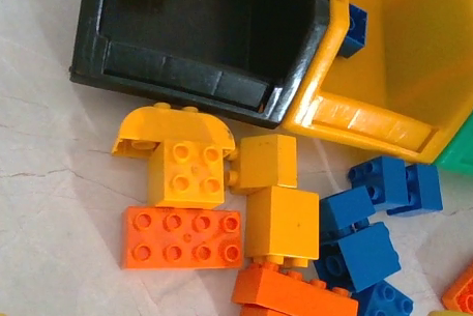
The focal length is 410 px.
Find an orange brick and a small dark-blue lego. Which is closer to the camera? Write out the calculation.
Orange brick: at (165, 236), depth ≈ 21.0 cm
Small dark-blue lego: at (386, 309), depth ≈ 25.2 cm
Comparison: 21.0 < 25.2
Closer: orange brick
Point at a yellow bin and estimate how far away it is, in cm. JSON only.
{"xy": [397, 98], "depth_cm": 30.8}
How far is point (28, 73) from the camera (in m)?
0.22
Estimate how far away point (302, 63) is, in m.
0.22
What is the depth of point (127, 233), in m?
0.20
